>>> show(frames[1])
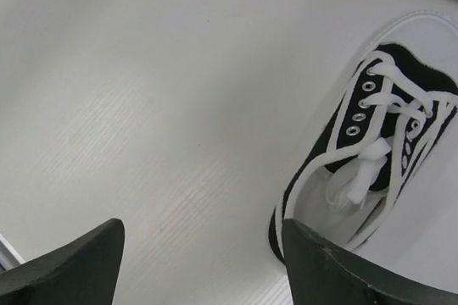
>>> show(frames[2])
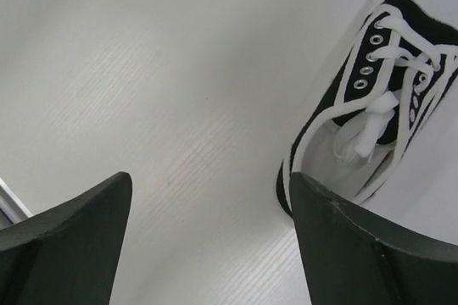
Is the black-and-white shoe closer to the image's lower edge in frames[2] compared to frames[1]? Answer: no
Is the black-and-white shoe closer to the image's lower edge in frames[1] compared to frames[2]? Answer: yes
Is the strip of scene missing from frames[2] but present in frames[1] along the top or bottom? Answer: top
